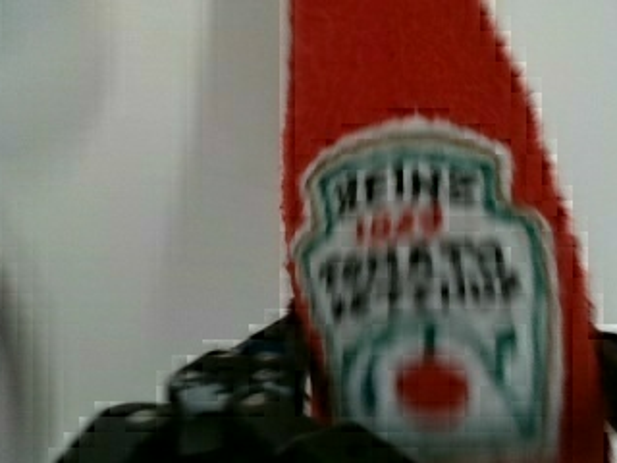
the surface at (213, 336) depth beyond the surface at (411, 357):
8.4 cm
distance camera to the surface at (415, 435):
11.5 cm
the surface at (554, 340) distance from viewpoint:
12.3 cm
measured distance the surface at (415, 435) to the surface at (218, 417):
3.8 cm
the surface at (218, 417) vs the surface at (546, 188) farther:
The surface at (546, 188)
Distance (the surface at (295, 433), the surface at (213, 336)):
11.4 cm
